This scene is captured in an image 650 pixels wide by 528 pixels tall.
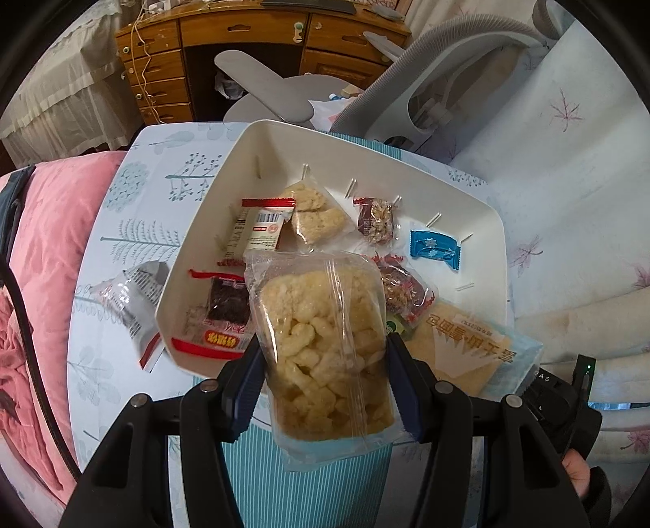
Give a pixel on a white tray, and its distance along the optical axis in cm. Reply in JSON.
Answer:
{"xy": [479, 228], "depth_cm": 28.1}

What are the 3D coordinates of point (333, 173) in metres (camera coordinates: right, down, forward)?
(0.012, -0.121, 0.280)

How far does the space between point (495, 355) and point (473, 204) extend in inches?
7.09

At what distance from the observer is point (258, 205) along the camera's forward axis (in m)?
0.27

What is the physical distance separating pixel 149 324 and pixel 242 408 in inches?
7.03

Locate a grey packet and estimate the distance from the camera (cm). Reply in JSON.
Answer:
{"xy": [132, 301], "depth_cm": 17.8}

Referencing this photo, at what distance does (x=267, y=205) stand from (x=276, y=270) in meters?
0.17

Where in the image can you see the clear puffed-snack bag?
(325,345)

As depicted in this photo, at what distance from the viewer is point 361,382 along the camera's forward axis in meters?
0.10

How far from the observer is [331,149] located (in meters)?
0.24

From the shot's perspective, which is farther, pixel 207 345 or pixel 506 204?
pixel 506 204

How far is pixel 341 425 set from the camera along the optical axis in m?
0.09

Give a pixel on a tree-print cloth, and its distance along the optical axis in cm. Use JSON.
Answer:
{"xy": [134, 240], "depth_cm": 25.0}

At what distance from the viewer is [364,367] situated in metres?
0.10

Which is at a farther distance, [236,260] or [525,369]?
[236,260]

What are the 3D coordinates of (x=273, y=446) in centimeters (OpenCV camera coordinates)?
(-5.4, 18.4, 22.0)

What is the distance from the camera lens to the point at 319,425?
0.09 metres

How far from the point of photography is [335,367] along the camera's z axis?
0.322 ft

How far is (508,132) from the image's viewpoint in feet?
0.92
